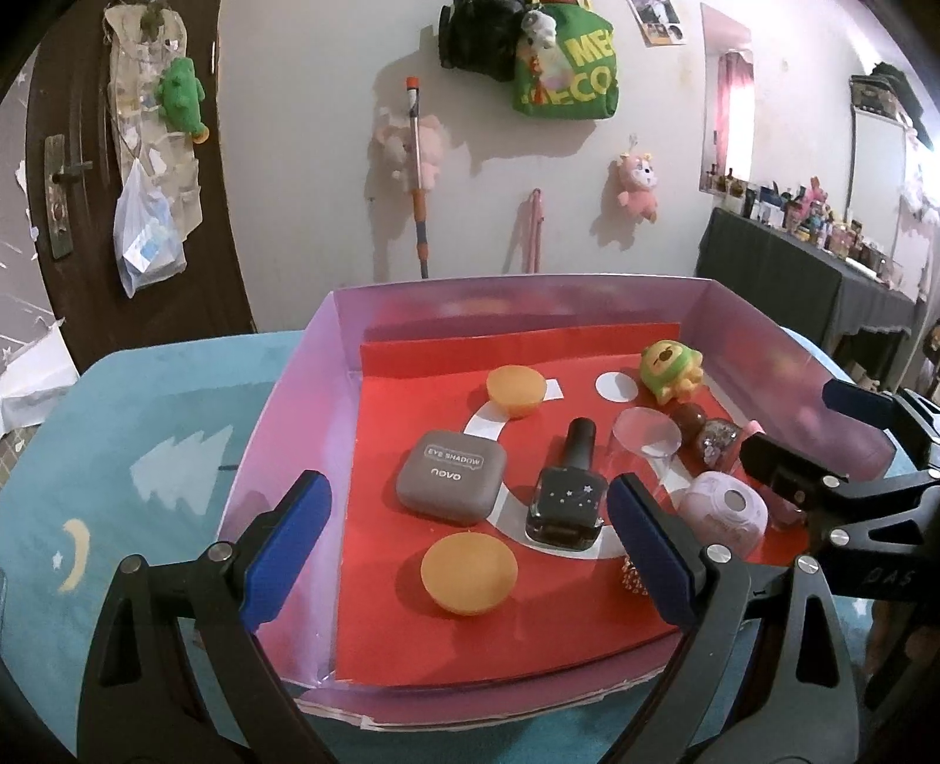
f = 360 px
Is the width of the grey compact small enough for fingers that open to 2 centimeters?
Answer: no
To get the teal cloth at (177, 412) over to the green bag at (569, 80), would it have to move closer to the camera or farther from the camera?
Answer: farther
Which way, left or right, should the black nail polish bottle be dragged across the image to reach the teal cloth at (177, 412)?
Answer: left
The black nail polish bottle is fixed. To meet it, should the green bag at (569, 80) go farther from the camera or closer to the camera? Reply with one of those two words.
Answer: closer
